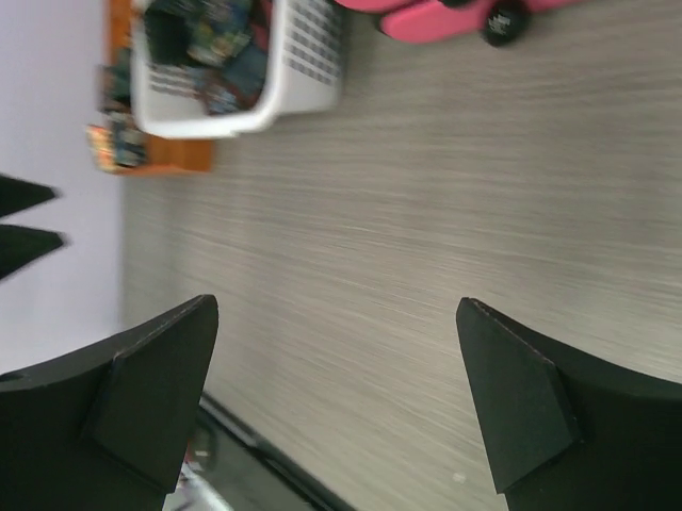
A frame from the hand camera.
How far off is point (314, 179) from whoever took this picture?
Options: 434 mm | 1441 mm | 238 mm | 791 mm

434 mm

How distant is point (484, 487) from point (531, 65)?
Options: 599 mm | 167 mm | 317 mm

317 mm

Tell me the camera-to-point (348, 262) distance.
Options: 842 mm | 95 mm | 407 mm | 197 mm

407 mm

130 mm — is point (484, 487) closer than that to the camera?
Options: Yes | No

No

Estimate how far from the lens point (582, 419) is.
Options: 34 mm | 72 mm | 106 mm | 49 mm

72 mm

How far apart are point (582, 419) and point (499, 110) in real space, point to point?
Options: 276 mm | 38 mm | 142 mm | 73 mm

276 mm

